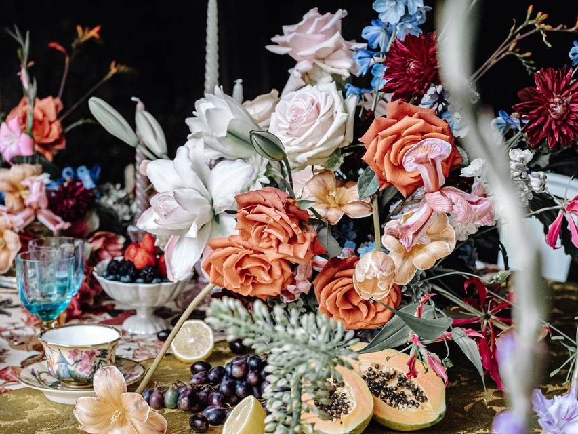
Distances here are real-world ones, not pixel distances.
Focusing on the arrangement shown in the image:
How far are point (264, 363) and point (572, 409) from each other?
0.39m

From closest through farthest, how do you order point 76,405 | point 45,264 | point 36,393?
1. point 76,405
2. point 36,393
3. point 45,264

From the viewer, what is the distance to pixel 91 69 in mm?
3528

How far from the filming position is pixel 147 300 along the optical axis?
3.57 feet

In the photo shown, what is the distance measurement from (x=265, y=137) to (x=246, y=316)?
344 mm

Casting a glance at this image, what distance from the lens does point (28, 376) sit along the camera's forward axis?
0.83m

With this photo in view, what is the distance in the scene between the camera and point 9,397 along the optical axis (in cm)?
82

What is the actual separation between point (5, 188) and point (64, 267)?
0.33 m

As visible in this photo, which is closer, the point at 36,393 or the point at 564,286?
the point at 36,393

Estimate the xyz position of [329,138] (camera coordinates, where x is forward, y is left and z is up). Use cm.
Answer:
(79, -5, 10)

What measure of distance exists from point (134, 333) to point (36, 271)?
0.20 m

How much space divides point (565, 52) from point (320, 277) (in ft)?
9.87

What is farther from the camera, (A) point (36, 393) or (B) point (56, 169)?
(B) point (56, 169)

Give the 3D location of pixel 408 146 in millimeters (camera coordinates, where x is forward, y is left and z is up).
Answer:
(697, -130, 77)

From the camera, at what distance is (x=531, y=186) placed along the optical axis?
2.45 ft

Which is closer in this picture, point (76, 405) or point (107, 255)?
point (76, 405)

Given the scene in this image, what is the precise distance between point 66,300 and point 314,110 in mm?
539

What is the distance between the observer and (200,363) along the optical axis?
0.88 m

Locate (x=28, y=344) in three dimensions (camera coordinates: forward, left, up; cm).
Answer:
(104, 42, -21)

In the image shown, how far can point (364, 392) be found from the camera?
72cm

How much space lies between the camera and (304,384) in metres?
0.52

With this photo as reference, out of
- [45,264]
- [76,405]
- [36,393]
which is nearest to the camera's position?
[76,405]

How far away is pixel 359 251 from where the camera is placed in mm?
833
